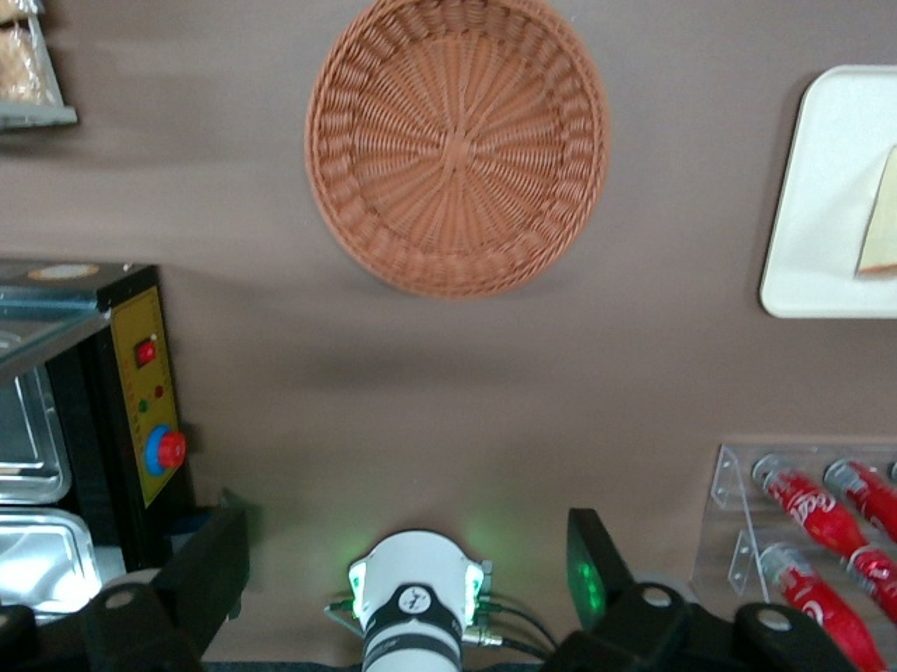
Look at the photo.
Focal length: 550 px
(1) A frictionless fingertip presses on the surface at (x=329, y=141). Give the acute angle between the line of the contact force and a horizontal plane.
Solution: approximately 35 deg
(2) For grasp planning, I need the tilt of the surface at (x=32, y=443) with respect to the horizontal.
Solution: approximately 3 deg
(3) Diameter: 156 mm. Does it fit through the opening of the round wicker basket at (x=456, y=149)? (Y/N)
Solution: Y
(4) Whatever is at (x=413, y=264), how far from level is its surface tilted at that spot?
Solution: approximately 49 deg
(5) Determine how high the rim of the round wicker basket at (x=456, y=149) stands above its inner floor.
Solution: approximately 44 mm
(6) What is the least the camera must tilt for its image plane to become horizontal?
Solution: approximately 20 deg
